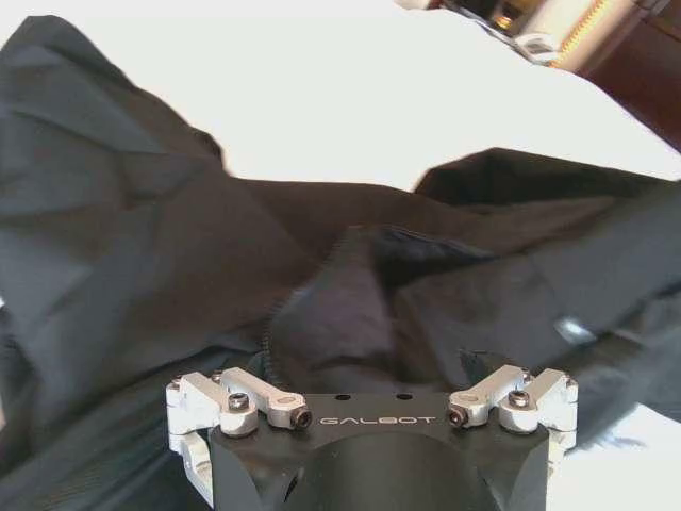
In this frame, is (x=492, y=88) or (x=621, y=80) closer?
(x=492, y=88)

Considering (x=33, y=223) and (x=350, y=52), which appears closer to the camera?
(x=33, y=223)

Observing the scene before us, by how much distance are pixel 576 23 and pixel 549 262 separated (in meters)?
2.525

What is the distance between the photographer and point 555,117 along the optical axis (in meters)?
1.048

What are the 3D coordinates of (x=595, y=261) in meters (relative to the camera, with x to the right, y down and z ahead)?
(0.174, 0.000, 0.287)

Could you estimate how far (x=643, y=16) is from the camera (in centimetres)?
184.6

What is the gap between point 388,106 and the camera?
0.735 m

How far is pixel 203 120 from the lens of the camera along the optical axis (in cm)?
46.3

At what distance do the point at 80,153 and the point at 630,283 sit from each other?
371 mm

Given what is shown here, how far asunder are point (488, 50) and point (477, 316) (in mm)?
1274

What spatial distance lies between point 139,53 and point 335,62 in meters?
0.371

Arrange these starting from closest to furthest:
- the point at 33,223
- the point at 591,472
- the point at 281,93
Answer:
1. the point at 33,223
2. the point at 591,472
3. the point at 281,93

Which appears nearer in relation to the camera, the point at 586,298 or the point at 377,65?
the point at 586,298

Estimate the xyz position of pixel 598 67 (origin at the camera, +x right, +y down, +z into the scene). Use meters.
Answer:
(1.230, -0.932, 1.997)

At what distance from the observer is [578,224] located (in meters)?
0.310

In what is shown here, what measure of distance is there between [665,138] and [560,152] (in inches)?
45.65

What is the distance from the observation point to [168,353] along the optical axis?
0.219 metres

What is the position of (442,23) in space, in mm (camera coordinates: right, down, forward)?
(364, -869, 1522)

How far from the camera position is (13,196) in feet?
0.771

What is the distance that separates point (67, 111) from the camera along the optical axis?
0.877 feet

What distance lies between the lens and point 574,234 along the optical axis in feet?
0.974

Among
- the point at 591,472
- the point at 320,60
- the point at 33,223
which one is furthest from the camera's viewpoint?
the point at 320,60

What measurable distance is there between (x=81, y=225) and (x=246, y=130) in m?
0.292
